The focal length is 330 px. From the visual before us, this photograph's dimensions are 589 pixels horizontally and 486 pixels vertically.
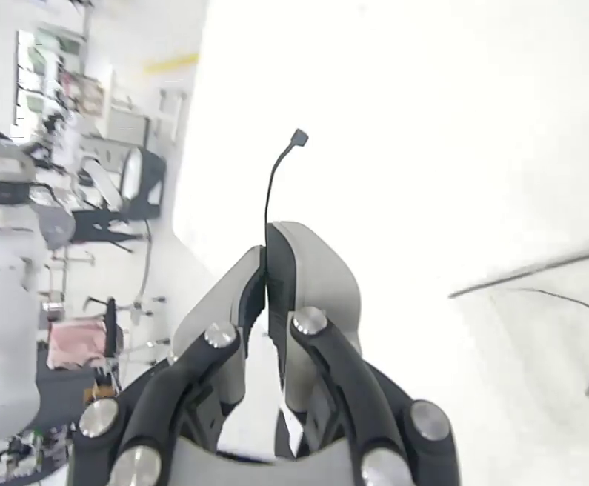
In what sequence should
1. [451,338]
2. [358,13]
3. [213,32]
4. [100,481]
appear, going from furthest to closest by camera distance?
[213,32], [358,13], [451,338], [100,481]

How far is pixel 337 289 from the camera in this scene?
10.1 centimetres

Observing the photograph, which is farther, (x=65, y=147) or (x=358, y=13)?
(x=65, y=147)

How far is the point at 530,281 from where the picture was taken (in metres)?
0.231

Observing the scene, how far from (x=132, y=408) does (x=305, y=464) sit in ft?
0.133

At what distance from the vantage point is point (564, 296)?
0.217 meters

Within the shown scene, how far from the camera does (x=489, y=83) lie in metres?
0.256

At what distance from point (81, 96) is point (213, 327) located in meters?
3.294

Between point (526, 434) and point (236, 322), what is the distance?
0.238m

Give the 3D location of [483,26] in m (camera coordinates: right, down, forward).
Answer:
(0.140, -0.163, 0.261)

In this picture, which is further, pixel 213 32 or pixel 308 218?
pixel 213 32

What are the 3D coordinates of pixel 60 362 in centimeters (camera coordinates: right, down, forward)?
(-192.8, 98.2, 254.3)

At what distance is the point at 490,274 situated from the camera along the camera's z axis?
24.9cm

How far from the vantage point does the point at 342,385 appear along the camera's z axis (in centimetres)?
7.4

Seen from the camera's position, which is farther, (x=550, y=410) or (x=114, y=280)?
(x=114, y=280)

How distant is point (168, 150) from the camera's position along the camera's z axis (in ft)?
10.059

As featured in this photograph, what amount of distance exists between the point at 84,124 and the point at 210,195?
274.2cm

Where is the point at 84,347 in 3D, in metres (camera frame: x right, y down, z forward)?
(-1.783, 0.879, 2.629)

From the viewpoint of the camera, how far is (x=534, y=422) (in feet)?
0.743

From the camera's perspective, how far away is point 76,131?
2565mm

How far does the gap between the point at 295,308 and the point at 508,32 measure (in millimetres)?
270

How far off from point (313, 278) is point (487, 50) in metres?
0.259

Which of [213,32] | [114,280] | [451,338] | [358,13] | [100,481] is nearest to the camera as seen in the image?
[100,481]
